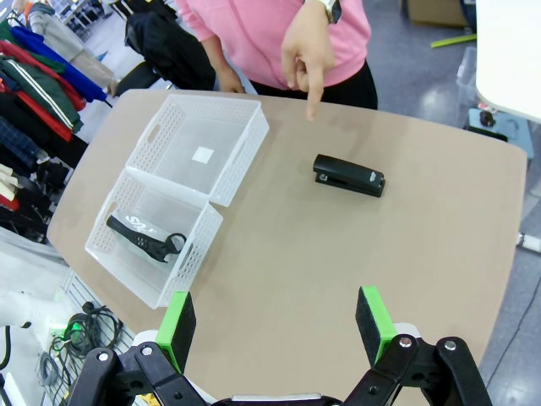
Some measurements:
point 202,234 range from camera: 54 cm
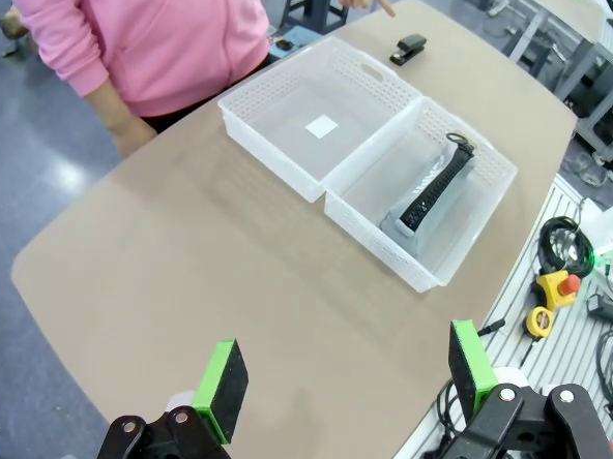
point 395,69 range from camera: 76 cm
